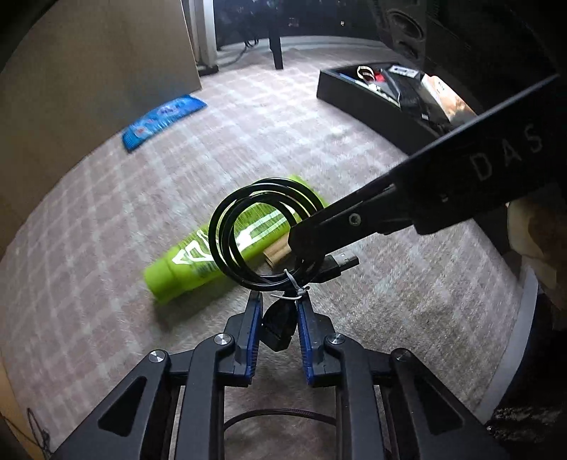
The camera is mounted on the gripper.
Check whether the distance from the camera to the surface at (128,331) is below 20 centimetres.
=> yep
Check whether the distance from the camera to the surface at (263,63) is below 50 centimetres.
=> yep
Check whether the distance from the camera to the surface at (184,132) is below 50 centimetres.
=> yep
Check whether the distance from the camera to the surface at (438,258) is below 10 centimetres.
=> nope
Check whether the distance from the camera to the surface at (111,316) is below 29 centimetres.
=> yep
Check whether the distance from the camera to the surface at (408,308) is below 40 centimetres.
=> yep
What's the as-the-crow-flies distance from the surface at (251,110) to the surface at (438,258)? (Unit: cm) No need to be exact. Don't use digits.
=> twenty-six centimetres
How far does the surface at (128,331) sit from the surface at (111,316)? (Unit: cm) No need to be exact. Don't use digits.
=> two centimetres
